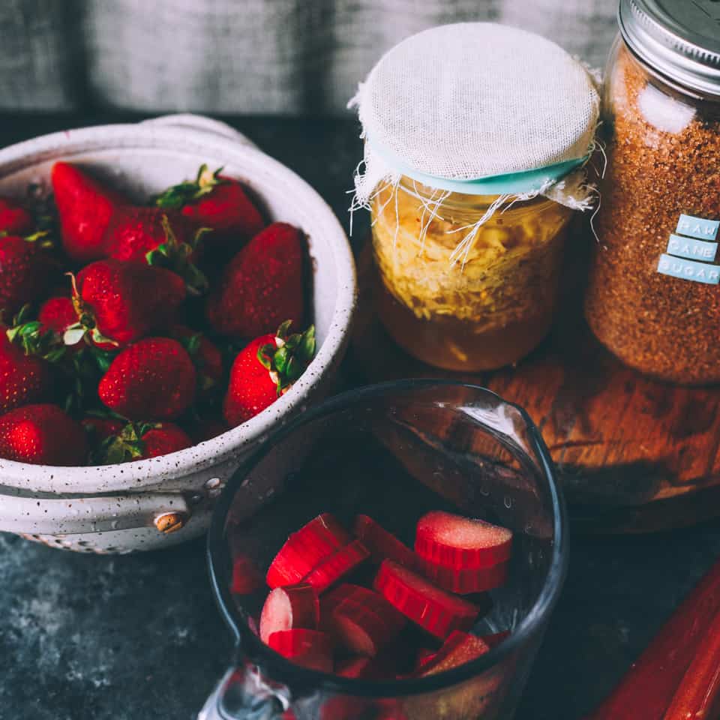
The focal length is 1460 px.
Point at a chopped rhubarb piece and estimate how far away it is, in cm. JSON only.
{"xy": [424, 600], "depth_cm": 47.5}
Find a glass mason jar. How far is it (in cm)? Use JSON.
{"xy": [463, 278], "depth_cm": 52.8}
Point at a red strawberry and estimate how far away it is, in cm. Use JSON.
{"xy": [261, 285], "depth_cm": 53.8}
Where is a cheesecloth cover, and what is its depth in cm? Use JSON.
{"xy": [478, 118], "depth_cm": 49.7}
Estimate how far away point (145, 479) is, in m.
0.476
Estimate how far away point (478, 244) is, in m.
0.517
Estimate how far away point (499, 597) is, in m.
0.501
